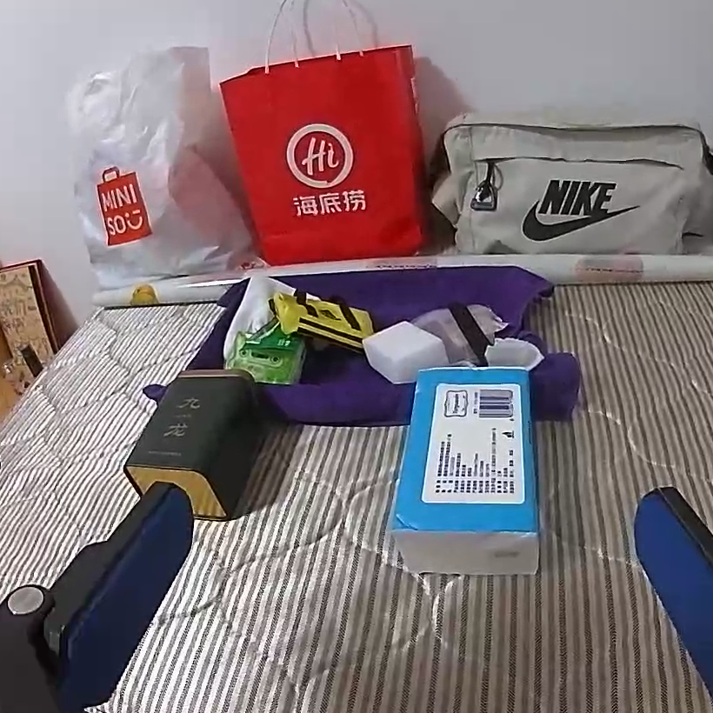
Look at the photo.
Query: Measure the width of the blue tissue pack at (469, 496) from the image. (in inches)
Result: 3.4 in
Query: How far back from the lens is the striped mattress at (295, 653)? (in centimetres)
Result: 30.1 cm
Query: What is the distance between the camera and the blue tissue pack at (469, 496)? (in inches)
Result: 12.7 in
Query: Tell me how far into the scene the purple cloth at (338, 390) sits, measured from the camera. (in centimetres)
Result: 45.7 cm
